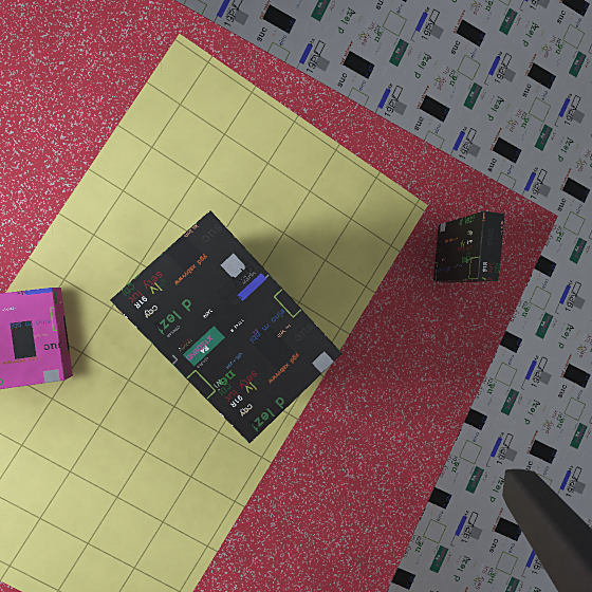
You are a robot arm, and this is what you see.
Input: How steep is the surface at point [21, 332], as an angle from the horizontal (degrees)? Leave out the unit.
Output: 0
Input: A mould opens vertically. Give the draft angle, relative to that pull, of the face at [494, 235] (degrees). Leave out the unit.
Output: 90
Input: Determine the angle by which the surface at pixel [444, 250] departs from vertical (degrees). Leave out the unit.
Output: 0
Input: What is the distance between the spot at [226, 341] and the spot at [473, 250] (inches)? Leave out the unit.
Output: 12
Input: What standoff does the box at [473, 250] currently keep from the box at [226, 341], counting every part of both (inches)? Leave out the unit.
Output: 7
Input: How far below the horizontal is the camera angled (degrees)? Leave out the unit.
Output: 81
